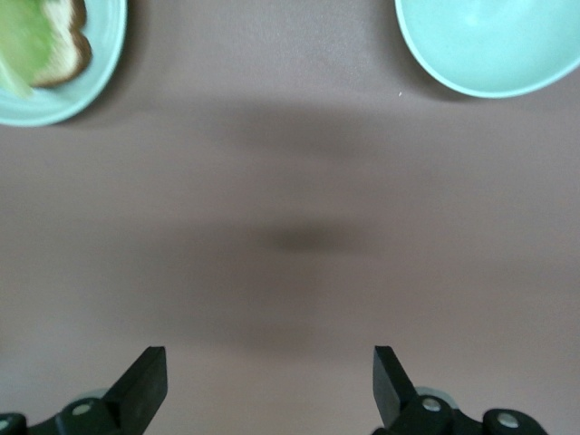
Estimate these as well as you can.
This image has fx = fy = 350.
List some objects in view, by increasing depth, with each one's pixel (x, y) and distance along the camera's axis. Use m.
1. turquoise bowl: [478, 48]; 0.248 m
2. bread slice: [72, 53]; 0.258 m
3. turquoise plate: [105, 28]; 0.259 m

